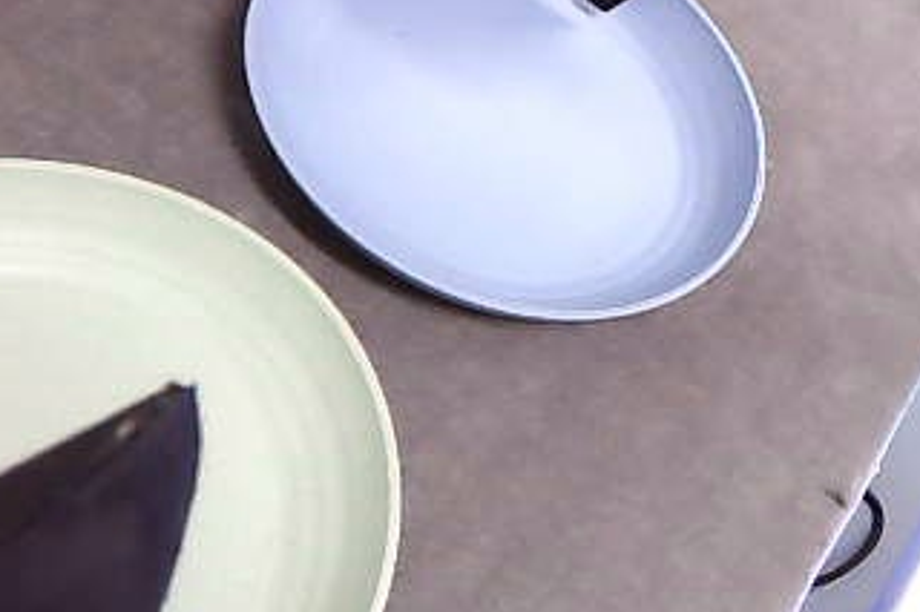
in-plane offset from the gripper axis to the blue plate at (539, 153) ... left by 1.5 inches / down by 3.9 inches
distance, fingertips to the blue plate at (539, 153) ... 14.3 inches
